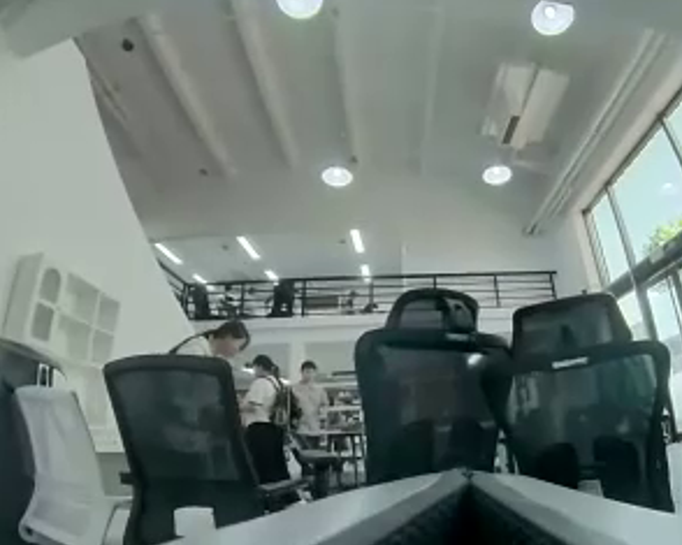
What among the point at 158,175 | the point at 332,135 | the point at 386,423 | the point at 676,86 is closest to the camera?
the point at 386,423

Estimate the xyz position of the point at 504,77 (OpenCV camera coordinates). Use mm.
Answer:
(1789, -2396, 3612)

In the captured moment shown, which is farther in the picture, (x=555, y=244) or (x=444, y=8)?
(x=555, y=244)

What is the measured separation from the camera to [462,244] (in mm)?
5630

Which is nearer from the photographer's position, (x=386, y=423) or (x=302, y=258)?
(x=386, y=423)

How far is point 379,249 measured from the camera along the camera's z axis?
593.0cm

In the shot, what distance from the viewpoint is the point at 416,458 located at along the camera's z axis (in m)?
0.84

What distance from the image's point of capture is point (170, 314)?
4.29 metres

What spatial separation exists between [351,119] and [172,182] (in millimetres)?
3677

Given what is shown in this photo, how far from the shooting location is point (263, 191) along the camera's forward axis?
6.47m

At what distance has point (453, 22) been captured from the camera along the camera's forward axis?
358.0 centimetres

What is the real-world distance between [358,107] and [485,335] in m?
4.99

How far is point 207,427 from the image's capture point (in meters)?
0.87

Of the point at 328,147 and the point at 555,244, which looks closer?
the point at 555,244

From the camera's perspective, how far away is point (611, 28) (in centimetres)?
284.2

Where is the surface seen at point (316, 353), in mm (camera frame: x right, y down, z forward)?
(-395, 1219, 5402)

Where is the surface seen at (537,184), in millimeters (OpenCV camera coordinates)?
(3312, -1628, 5399)

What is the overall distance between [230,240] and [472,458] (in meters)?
6.17

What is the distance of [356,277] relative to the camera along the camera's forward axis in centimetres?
590.6

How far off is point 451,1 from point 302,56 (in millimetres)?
2179

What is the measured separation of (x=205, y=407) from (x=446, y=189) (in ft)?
18.87

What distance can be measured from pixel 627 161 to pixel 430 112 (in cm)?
293.4

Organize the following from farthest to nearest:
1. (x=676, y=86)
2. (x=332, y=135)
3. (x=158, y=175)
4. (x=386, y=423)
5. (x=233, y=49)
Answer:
(x=158, y=175)
(x=332, y=135)
(x=233, y=49)
(x=676, y=86)
(x=386, y=423)
